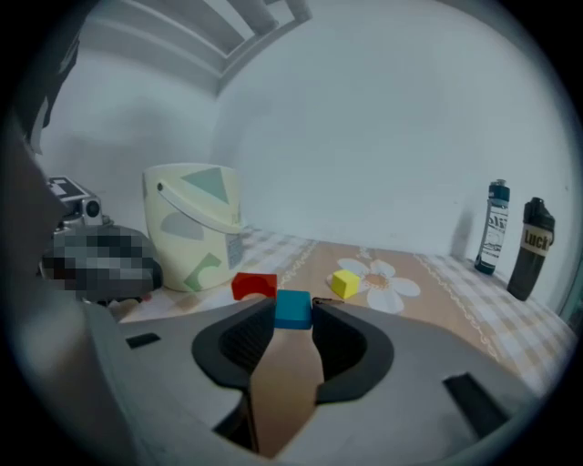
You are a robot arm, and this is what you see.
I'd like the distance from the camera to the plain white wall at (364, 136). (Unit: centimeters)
It's about 34.8 cm away.
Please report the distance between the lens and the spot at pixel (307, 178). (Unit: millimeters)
The depth is 444 mm.
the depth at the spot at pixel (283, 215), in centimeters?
I'd say 50.3 cm.
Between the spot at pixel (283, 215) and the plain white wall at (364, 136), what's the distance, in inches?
14.9 in or so.
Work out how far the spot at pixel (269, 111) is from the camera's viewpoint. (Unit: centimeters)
Maybe 43.8 cm.
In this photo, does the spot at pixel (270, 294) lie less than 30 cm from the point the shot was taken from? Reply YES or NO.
YES.
